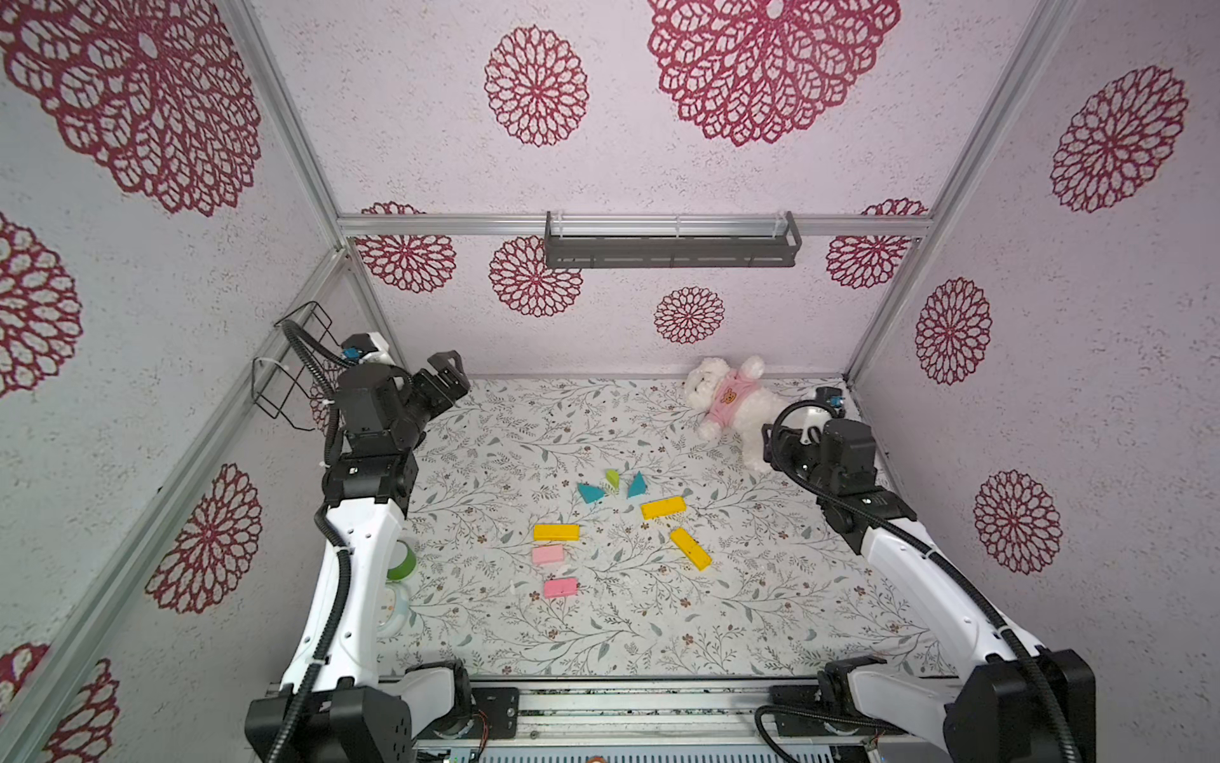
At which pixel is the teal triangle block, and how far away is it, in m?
(591, 494), 1.022 m
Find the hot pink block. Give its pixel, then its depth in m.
(569, 588), 0.880 m
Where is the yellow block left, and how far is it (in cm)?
(544, 532), 95.5 cm
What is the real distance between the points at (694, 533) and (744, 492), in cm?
15.5
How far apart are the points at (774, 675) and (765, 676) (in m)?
0.016
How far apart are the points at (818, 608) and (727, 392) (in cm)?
48.2
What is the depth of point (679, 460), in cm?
108.0
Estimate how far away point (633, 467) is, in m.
1.067
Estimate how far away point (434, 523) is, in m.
0.975
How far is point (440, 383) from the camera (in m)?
0.649
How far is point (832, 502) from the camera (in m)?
0.593
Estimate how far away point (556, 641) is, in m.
0.832
